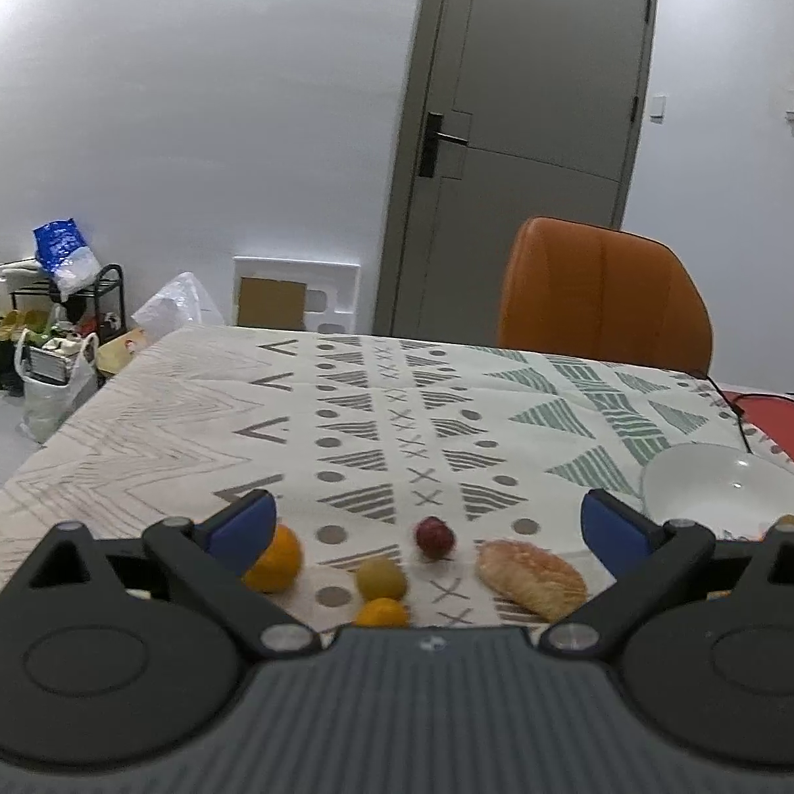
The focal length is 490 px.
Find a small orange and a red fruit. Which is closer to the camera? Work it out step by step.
Small orange: pixel (381, 614), depth ≈ 20.6 cm
Red fruit: pixel (435, 536), depth ≈ 26.4 cm
Comparison: 20.6 < 26.4
Answer: small orange
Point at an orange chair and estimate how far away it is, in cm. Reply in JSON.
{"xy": [603, 298], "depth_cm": 86.7}
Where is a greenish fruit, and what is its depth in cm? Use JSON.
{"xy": [381, 577], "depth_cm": 22.7}
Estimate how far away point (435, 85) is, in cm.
144.6
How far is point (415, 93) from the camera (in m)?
1.45
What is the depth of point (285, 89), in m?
1.39
